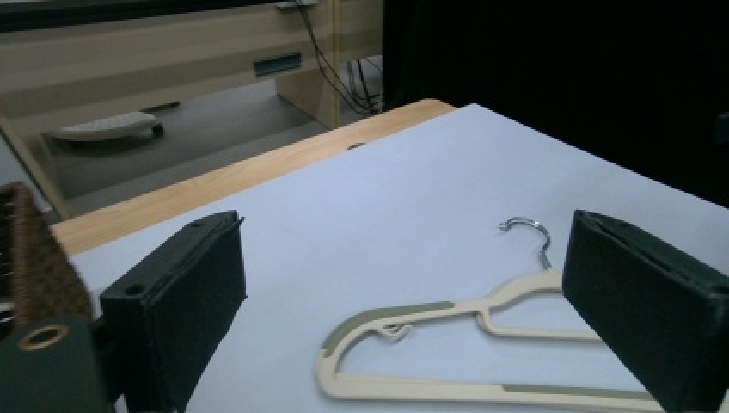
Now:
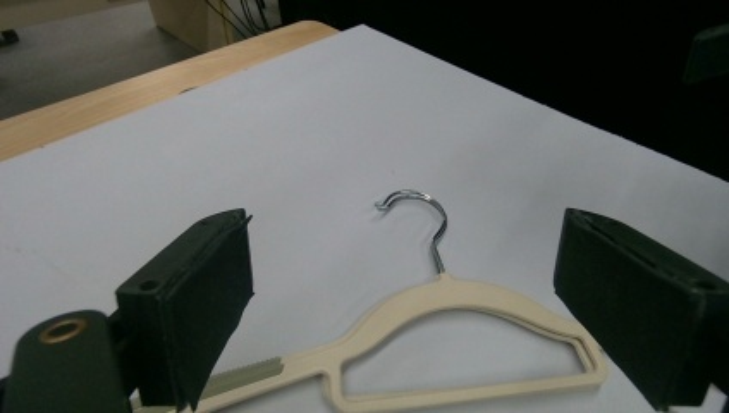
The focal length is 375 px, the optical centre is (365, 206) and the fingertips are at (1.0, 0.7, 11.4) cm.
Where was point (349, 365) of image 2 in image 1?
[493, 312]
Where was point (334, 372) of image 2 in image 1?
[485, 311]
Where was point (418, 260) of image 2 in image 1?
[531, 261]
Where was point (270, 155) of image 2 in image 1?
[420, 191]
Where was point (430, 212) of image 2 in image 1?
[536, 233]
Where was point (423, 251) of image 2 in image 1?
[534, 256]
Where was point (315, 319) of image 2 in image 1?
[467, 285]
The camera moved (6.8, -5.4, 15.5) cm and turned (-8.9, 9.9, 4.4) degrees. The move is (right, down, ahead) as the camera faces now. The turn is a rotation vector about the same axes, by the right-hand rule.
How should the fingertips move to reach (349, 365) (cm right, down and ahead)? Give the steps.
In image 1: (493, 312)
Lens distortion: small
Without the rotation = (493, 312) rotated by (8.9, -9.9, -4.4) degrees = (426, 241)
Parallax in y = 241 - 365 = -124 px
Pixels from centre = 241 - 206 = 35 px
Depth = (focal length · move down - pixels from centre · move ahead) / parallax = (375 · (-5.4) - 35 · 15.5) / (-124) = (-2025 - 542.5) / (-124) = -2567.5 / (-124) = 20.7 cm
Right of the camera = (x - centre x) · depth / focal length = (349 - 365) · 20.7 / 375 = -0.9 cm
Down from the camera = (y - centre y) · depth / focal length = (365 - 206) · 20.7 / 375 = 8.8 cm
From the fingertips = (right, down, depth) - fingertips = (-0.9, 8.8, 20.7) - (1.0, 0.7, 11.4) = (-1.9, 8.1, 9.3) cm
Between the fingers? no
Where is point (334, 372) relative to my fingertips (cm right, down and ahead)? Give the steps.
In image 1: (485, 311)
Lens distortion: small
Without the rotation = (485, 311) rotated by (8.9, -9.9, -4.4) degrees = (419, 241)
Parallax in y = 241 - 372 = -131 px
Pixels from centre = 241 - 206 = 35 px
Depth = (focal length · move down - pixels from centre · move ahead) / parallax = (375 · (-5.4) - 35 · 15.5) / (-131) = (-2025 - 542.5) / (-131) = -2567.5 / (-131) = 19.6 cm
Right of the camera = (x - centre x) · depth / focal length = (334 - 365) · 19.6 / 375 = -1.6 cm
Down from the camera = (y - centre y) · depth / focal length = (372 - 206) · 19.6 / 375 = 8.7 cm
From the fingertips = (right, down, depth) - fingertips = (-1.6, 8.7, 19.6) - (1.0, 0.7, 11.4) = (-2.6, 8.0, 8.2) cm
Between the fingers? no
